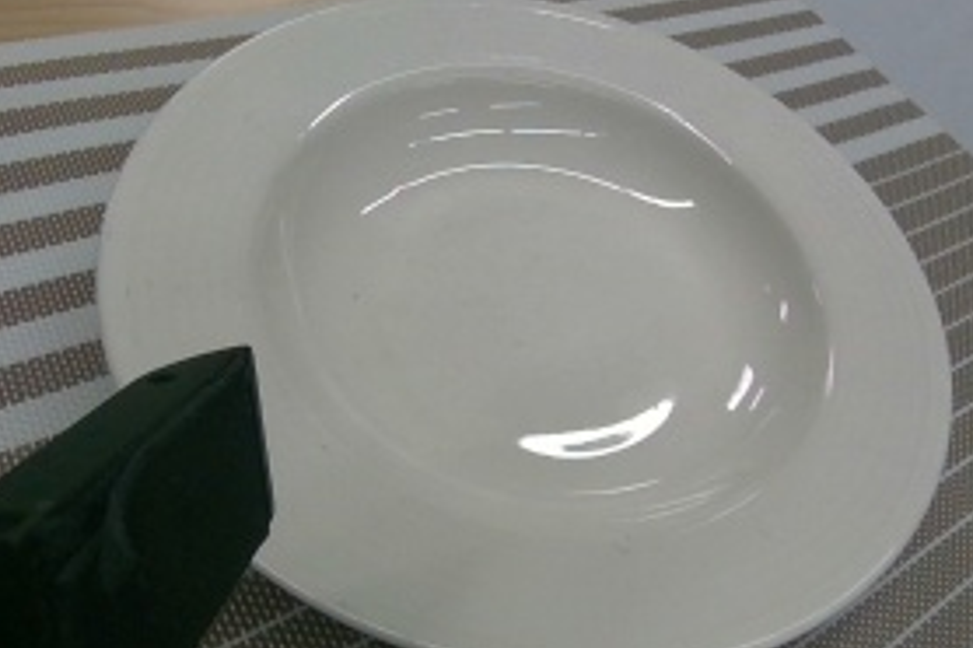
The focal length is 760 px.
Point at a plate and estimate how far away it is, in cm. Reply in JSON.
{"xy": [558, 271], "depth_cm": 22.8}
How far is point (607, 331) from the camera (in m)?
0.220
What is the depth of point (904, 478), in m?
0.179
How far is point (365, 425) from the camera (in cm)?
17.6
